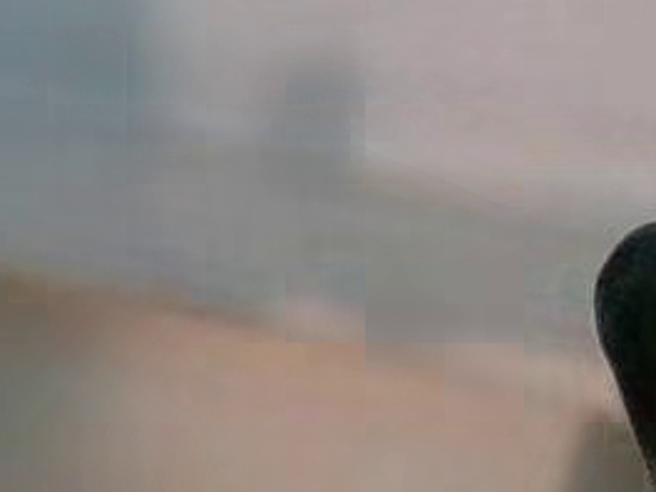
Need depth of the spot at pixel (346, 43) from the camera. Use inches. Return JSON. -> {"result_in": 7.8}
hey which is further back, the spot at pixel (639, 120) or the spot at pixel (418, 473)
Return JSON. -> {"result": "spot at pixel (418, 473)"}
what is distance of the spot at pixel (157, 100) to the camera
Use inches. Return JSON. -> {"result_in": 8.3}
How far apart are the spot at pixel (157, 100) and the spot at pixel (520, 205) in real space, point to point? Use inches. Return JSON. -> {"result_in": 3.0}
